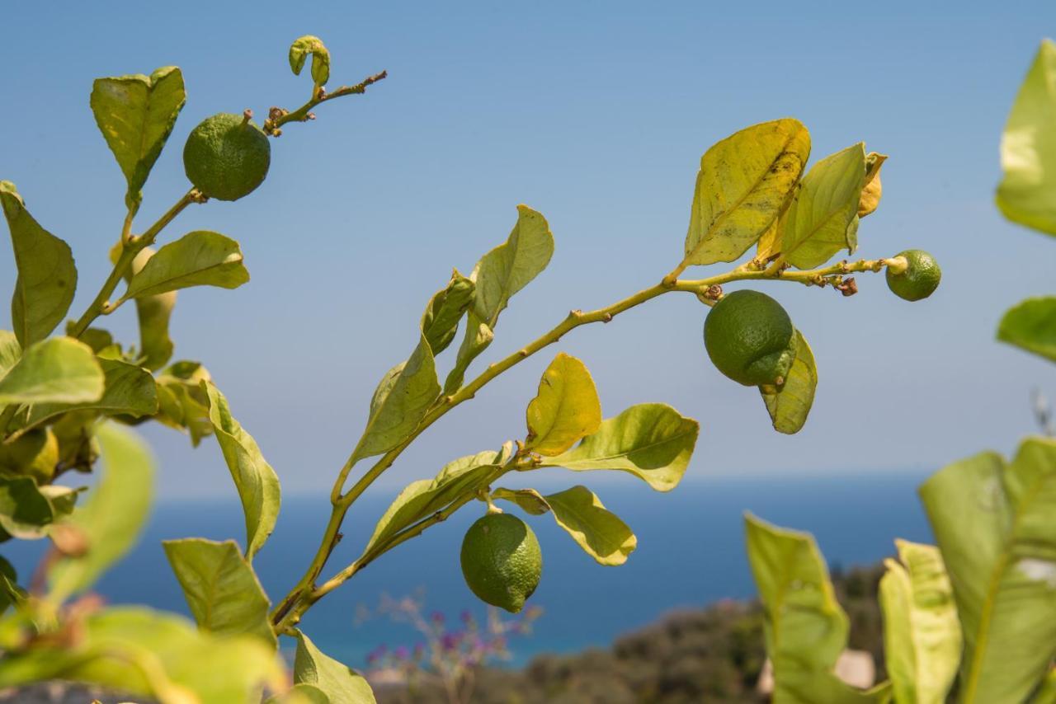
Which of these is closer to the viewer: the point at 87,568 or the green unripe lemon seen at 502,560? Answer: The point at 87,568.
Which is closer: the point at 1036,520, the leaf midrib seen at 742,199? Answer: The point at 1036,520.
Camera distance of the yellow leaf seen at 743,189? Answer: Approx. 76.2cm.
What distance separates the lemon stem seen at 470,390 from the green unripe lemon seen at 502,560? Answer: Approx. 9.0cm.
I'd like the distance from the camera to the lemon stem seen at 470,390. Answer: Approx. 75.6cm.
How far off is the point at 134,135 from whoever took this picture? Answer: Approx. 79.8cm.
Depth of the point at 128,103 from the viewer? Answer: Approx. 79.0cm.
